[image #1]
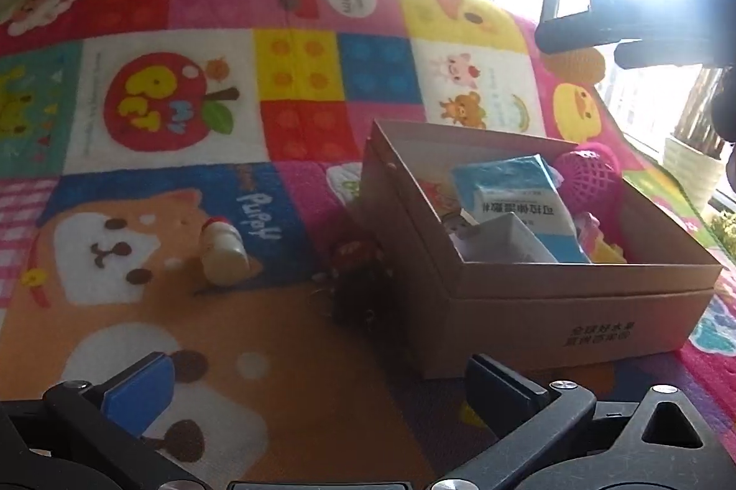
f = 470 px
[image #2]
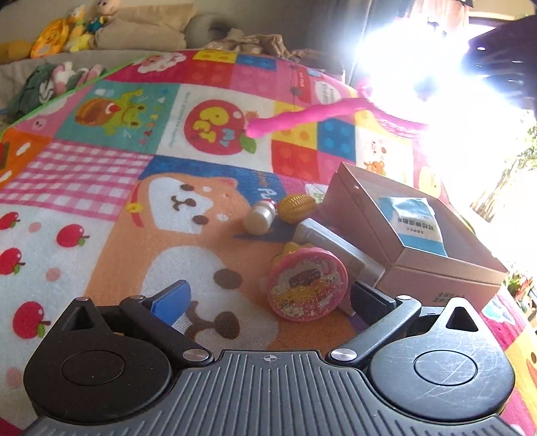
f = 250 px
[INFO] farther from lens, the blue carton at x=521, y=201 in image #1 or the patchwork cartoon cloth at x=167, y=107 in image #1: The patchwork cartoon cloth.
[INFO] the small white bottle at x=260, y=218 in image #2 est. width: 2.5 centimeters.
